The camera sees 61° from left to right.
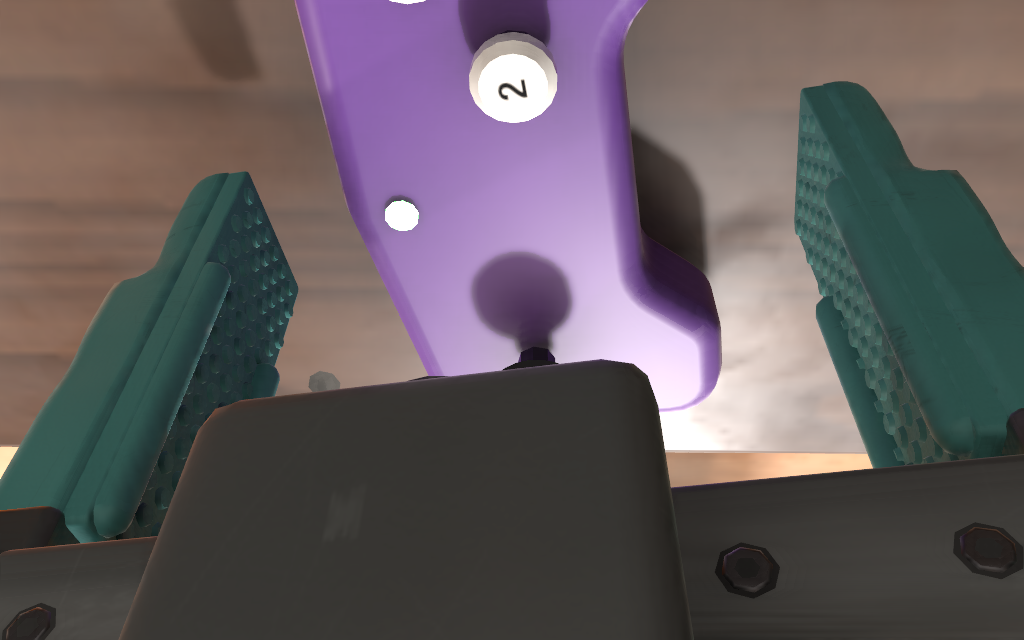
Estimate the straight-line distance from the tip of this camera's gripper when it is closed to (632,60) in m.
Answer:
0.04

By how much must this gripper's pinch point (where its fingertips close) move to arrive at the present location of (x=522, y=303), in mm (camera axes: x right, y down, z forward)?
(0, 19, 20)

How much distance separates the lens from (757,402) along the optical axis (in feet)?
0.75

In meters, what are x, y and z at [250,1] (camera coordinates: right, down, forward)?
(-0.049, -0.059, 0.161)

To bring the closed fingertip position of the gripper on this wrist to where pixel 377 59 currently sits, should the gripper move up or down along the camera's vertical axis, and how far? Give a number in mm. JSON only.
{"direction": "up", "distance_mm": 21}

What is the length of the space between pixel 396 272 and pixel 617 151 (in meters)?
0.05

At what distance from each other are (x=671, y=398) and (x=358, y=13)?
106mm

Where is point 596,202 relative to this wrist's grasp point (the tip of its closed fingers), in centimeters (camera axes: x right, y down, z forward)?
(1.3, 0.0, 0.4)

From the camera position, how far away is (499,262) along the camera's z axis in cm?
17.0

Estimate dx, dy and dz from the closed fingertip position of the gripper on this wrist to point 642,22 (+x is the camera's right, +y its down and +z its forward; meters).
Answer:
(0.022, -0.034, 0.006)

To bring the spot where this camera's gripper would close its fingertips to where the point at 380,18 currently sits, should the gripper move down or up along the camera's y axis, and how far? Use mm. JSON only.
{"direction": "up", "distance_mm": 26}

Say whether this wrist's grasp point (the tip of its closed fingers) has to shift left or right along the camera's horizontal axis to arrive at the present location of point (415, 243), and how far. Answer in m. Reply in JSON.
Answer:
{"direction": "left", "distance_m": 0.021}

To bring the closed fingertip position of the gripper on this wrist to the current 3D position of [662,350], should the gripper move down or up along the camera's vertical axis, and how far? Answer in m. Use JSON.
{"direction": "down", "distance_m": 0.029}

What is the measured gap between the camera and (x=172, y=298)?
127 mm

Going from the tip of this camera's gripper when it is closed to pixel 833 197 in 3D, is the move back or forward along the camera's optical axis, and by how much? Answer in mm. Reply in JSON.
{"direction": "back", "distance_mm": 37}

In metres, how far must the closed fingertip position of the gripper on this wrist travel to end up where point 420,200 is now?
0.02

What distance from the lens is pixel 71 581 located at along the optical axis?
78mm

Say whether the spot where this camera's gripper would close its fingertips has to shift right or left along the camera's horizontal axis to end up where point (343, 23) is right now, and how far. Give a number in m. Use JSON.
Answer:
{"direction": "left", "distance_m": 0.030}

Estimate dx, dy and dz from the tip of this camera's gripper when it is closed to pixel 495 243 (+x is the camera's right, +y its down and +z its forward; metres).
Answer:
(-0.006, 0.008, 0.010)
